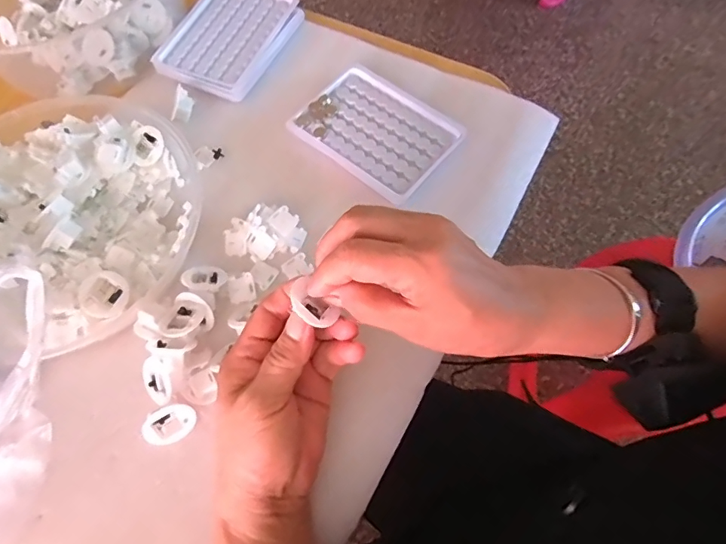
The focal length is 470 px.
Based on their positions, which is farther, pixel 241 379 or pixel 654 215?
pixel 654 215

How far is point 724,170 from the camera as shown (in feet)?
4.329

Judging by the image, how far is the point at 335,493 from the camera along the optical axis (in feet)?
1.003

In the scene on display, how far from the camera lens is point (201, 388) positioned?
1.025 ft

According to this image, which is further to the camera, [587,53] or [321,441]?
[587,53]

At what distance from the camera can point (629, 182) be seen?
130.1 centimetres

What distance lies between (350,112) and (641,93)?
4.422 feet

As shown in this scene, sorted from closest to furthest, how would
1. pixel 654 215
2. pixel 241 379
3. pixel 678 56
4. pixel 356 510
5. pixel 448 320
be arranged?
pixel 448 320 < pixel 241 379 < pixel 356 510 < pixel 654 215 < pixel 678 56

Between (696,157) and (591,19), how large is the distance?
1.906 ft

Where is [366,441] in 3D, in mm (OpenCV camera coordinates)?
(2, 117, 323)

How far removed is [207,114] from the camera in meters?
0.424

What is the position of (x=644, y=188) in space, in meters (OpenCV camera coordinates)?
(0.747, -0.222, 1.294)

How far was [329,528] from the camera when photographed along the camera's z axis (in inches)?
11.59

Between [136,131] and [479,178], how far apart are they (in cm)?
29.0

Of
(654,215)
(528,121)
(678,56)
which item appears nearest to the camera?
(528,121)

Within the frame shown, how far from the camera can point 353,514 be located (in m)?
0.303

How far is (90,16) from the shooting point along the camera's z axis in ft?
1.448

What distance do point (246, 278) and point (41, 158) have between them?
19.8cm

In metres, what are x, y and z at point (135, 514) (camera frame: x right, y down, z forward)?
(-0.145, 0.154, 0.289)

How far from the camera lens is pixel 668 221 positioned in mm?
1259

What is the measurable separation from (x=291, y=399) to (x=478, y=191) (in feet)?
0.779

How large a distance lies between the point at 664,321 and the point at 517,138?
0.207m

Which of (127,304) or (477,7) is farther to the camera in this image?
(477,7)
